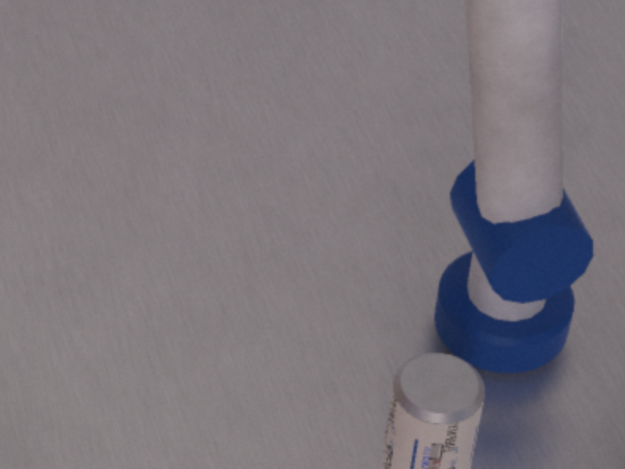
whether the spot at pixel [552, 347] is farther from the viewer than the can at [428, 450]
yes
whether the spot at pixel [466, 404] is farther from the viewer than the spot at pixel [155, 280]
no
whether the spot at pixel [520, 263] is farther from the viewer than the spot at pixel [439, 213]
no
Give me the range from the camera to the spot at pixel [128, 148]. Report lengths in meters. Just the number.
1.38
